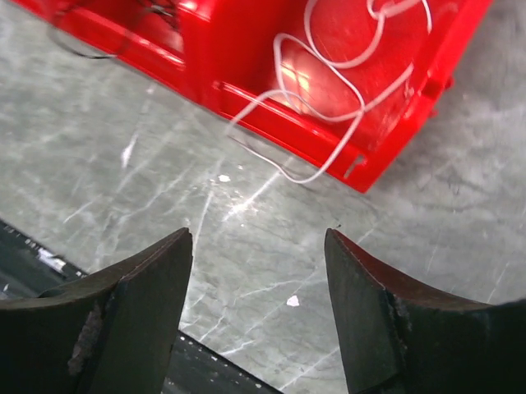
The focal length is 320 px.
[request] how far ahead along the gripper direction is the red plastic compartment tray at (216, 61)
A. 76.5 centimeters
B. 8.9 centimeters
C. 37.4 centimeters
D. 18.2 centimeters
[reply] B. 8.9 centimeters
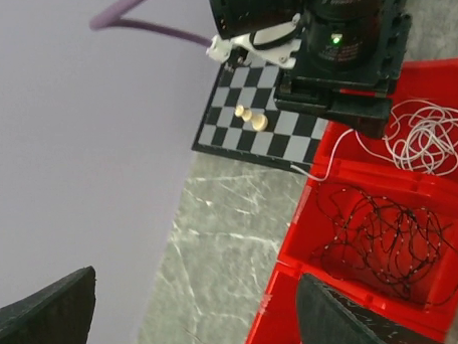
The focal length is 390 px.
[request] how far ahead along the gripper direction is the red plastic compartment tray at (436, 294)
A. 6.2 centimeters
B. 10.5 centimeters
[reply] B. 10.5 centimeters
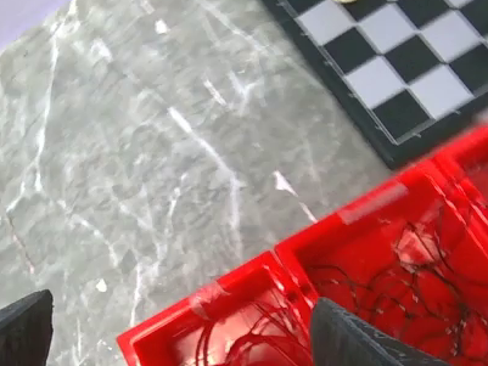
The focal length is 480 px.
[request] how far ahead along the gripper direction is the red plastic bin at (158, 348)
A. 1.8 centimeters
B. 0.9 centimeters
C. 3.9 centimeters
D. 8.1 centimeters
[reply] D. 8.1 centimeters
